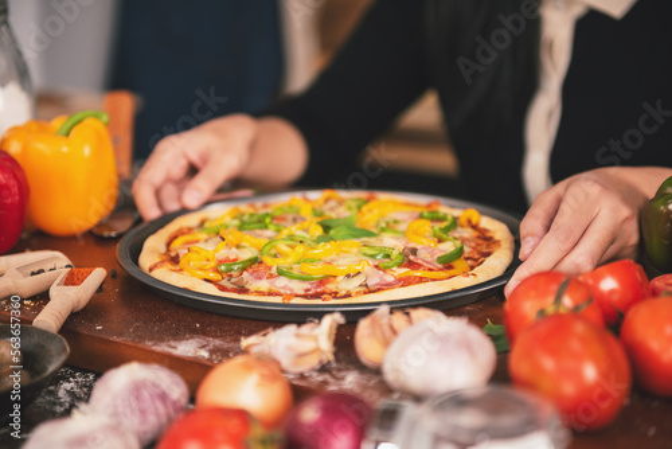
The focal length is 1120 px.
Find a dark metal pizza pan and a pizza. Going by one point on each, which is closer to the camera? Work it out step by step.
Dark metal pizza pan: pixel (319, 308), depth ≈ 79.2 cm
Pizza: pixel (329, 249), depth ≈ 95.7 cm
Comparison: 79.2 < 95.7
Closer: dark metal pizza pan
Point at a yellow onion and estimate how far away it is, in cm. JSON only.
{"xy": [247, 389], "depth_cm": 65.5}
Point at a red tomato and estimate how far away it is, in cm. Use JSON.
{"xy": [573, 369], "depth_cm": 63.3}
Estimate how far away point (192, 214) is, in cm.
112.8
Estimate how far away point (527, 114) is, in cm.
126.7
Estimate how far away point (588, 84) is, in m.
1.196
